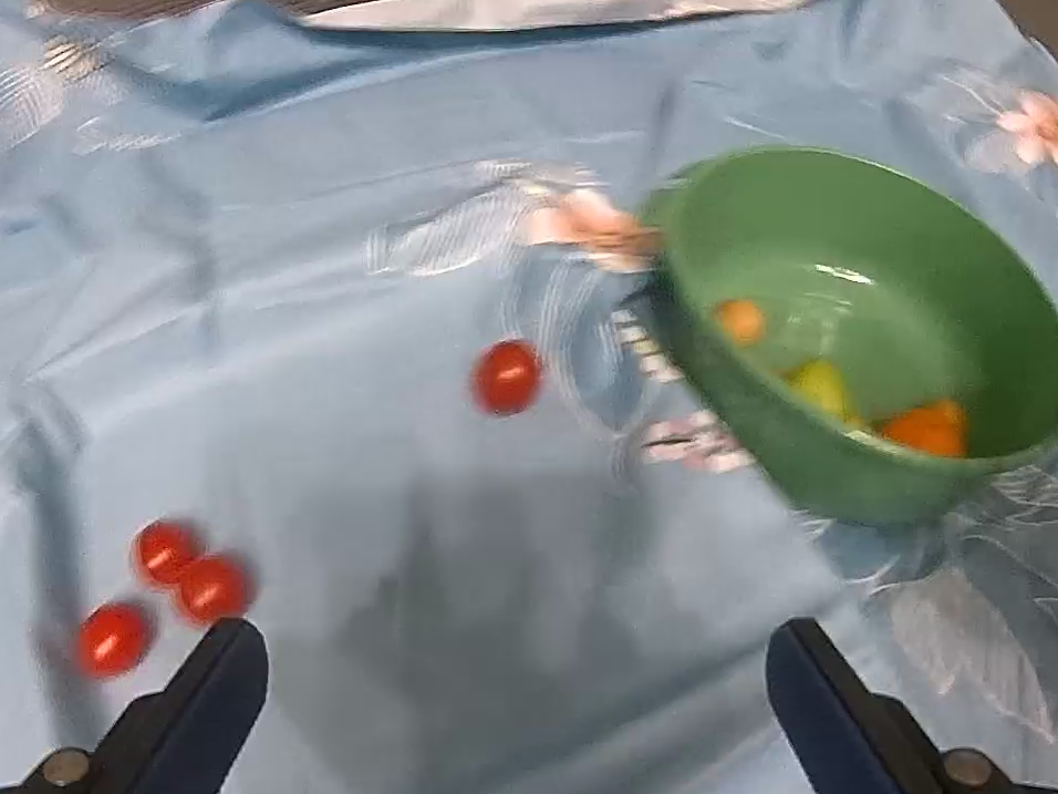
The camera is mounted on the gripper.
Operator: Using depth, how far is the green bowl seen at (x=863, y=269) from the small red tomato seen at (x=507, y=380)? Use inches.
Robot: Best guess: 8.9 in.
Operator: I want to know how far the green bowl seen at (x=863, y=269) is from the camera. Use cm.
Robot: I'd estimate 35.1 cm.
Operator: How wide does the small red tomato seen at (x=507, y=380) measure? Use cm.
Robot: About 2.8 cm, judging by the image.
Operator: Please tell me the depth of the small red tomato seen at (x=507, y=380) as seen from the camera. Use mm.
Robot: Close to 287 mm.
